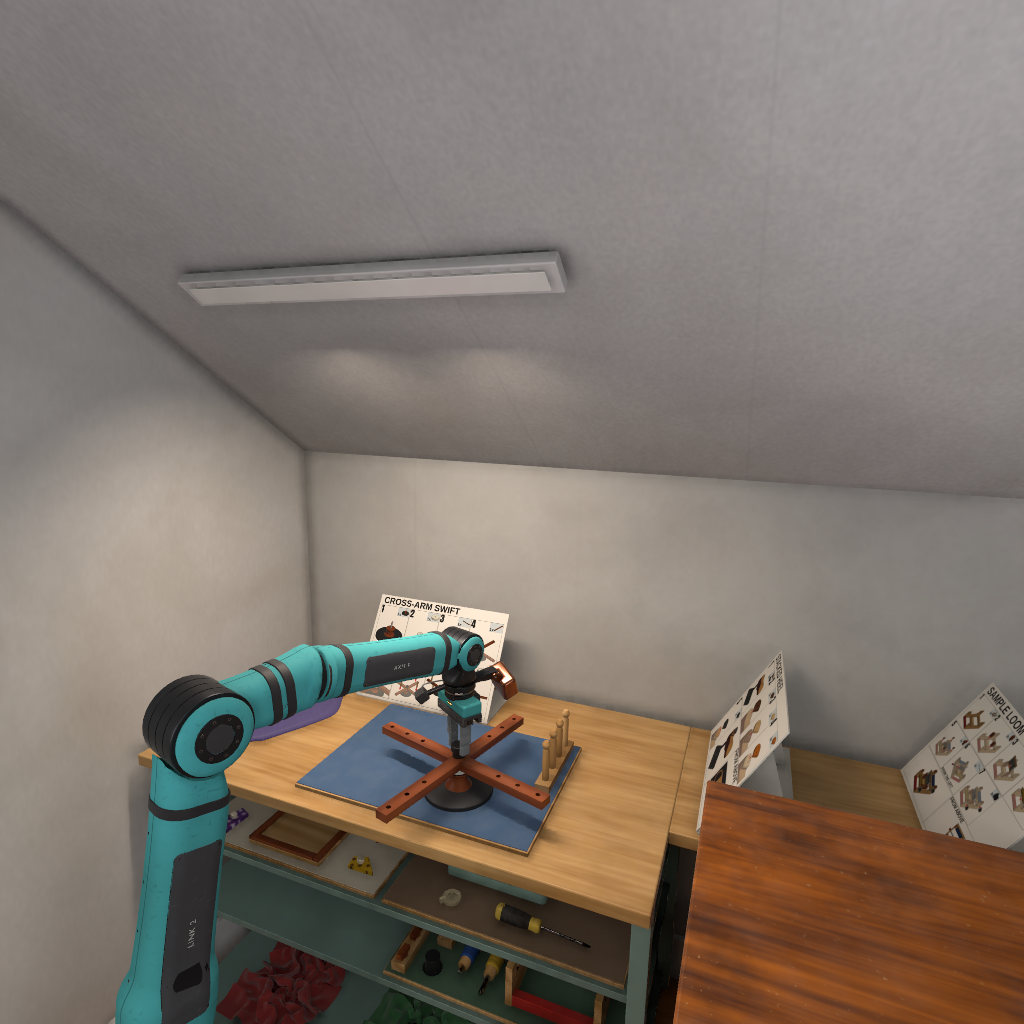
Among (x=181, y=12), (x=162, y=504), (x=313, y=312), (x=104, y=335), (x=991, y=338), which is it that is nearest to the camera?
(x=181, y=12)

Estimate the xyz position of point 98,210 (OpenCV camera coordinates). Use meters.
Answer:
(-0.763, -0.556, 1.155)

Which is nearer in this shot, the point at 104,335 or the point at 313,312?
the point at 313,312

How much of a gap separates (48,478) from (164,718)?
76.7 cm

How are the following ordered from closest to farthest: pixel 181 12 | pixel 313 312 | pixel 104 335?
pixel 181 12
pixel 313 312
pixel 104 335

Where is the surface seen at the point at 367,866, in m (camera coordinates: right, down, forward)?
(-0.349, 0.857, 1.514)

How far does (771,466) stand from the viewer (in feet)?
4.839

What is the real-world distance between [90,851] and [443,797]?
87.6cm

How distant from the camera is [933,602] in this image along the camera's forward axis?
57.54 inches

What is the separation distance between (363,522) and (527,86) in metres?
1.454

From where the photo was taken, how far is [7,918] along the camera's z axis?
4.319 ft

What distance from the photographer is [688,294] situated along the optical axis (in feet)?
3.352

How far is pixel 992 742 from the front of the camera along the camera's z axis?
1288 millimetres

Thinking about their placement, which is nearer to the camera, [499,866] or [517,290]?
[517,290]

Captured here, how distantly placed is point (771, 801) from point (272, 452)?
1599mm

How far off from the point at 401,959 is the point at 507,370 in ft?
4.525

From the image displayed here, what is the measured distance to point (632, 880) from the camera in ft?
3.817

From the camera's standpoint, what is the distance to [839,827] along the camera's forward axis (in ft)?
3.403

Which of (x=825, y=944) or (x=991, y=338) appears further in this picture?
(x=991, y=338)

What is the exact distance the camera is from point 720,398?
126.9 centimetres

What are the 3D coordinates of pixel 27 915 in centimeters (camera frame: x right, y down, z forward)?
(-104.8, 87.3, 135.4)

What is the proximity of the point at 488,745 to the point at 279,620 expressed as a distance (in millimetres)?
915

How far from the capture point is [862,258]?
0.883 metres
